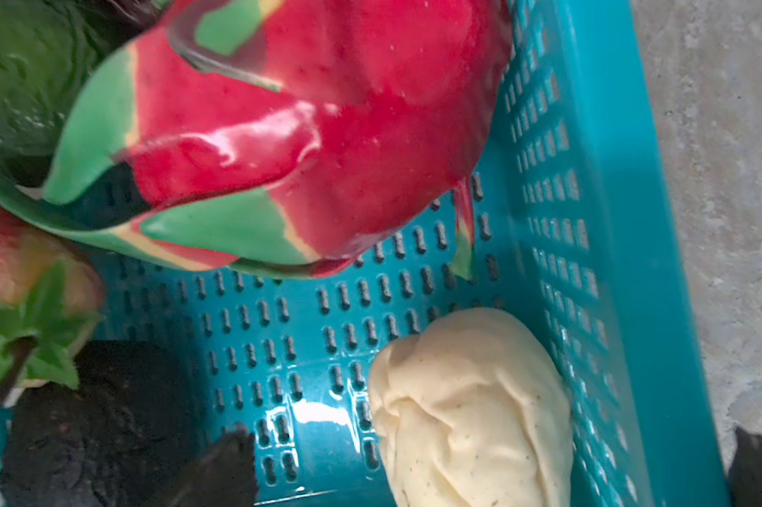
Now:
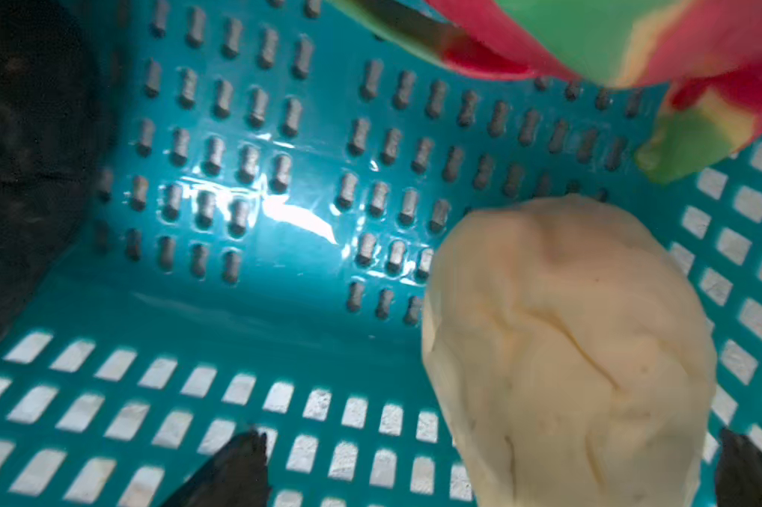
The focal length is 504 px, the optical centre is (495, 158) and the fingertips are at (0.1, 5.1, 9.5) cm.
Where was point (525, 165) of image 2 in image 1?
[438, 305]
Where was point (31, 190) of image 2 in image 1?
[149, 450]
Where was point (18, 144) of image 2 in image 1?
[135, 426]
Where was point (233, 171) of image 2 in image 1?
[270, 397]
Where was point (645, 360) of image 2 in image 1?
[457, 398]
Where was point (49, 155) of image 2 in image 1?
[155, 427]
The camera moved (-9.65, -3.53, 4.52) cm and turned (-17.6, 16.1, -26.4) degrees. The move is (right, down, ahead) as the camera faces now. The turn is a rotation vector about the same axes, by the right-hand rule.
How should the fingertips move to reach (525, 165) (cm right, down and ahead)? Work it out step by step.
In image 1: (438, 305)
Lens distortion: small
Without the rotation = (438, 305) rotated by (17.6, -16.1, 26.4) degrees = (265, 80)
Disparity in x = 265 - 525 = -260 px
Pixels from centre = 265 - 495 = -230 px
Depth = (focal length * move right - pixels from centre * move ahead) / disparity = (504 * (-9.65) - (-230) * 4.52) / (-260) = (-4863.6 - (-1039.6)) / (-260) = -3824 / (-260) = 14.7 cm
Right of the camera = (x - centre x) * depth / focal length = (525 - 495) * 14.7 / 504 = 0.9 cm
Down from the camera = (y - centre y) * depth / focal length = (165 - 158) * 14.7 / 504 = 0.2 cm
Offset = (right, down, depth) - fingertips = (0.9, 0.2, 14.7) - (0.1, 5.1, 9.5) = (0.8, -4.9, 5.2) cm
Would the fingertips close on that exact spot? no
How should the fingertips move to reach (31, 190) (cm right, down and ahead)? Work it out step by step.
In image 1: (149, 450)
Lens distortion: small
Without the rotation = (149, 450) rotated by (17.6, -16.1, 26.4) degrees = (-157, 81)
Disparity in x = -157 - 31 = -188 px
Pixels from centre = -157 - 495 = -652 px
Depth = (focal length * move right - pixels from centre * move ahead) / disparity = (504 * (-9.65) - (-652) * 4.52) / (-188) = (-4863.6 - (-2947.04)) / (-188) = -1916.56 / (-188) = 10.2 cm
Right of the camera = (x - centre x) * depth / focal length = (31 - 495) * 10.2 / 504 = -9.4 cm
Down from the camera = (y - centre y) * depth / focal length = (190 - 158) * 10.2 / 504 = 0.6 cm
Offset = (right, down, depth) - fingertips = (-9.4, 0.6, 10.2) - (0.1, 5.1, 9.5) = (-9.5, -4.5, 0.7) cm
Would the fingertips close on that exact spot? no
